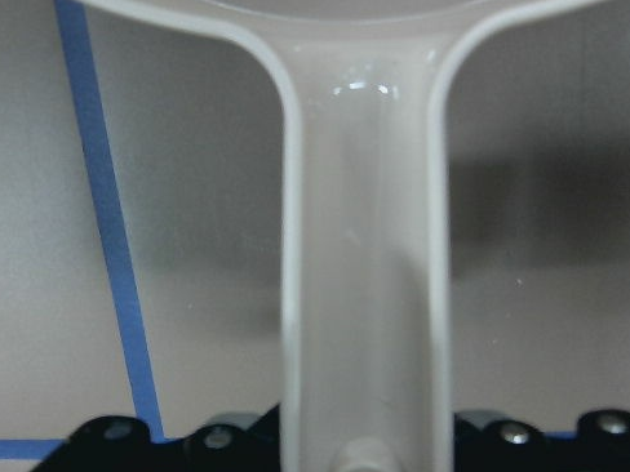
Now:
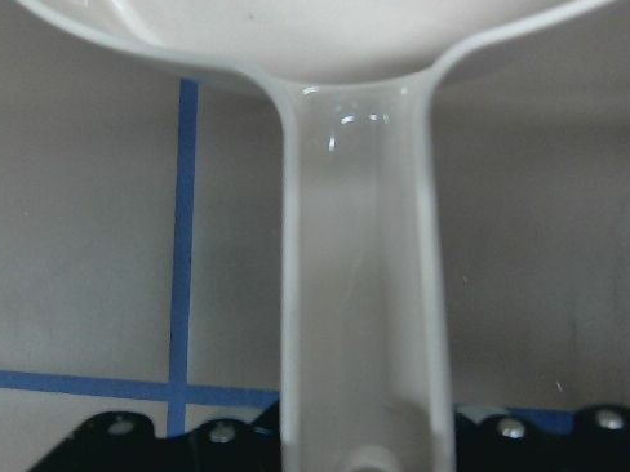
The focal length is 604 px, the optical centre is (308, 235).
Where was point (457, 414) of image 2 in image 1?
on the gripper
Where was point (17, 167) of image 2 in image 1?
out of view
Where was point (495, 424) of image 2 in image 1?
on the gripper
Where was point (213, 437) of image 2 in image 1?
on the gripper
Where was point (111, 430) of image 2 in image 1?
on the gripper
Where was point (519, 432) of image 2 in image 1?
on the gripper
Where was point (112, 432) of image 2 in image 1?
on the gripper
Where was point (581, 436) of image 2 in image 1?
on the gripper
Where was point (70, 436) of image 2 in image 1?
on the gripper
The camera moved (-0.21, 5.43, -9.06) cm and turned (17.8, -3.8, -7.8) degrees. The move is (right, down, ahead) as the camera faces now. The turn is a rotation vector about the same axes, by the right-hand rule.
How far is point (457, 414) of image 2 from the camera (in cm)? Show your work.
Same point in image 1: it moves with the camera, so can't triangulate
Estimated depth ≈ 12.1 cm
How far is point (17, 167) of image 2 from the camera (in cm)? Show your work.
Same point in image 1: out of view, so can't triangulate
Estimated depth ≈ 31.9 cm
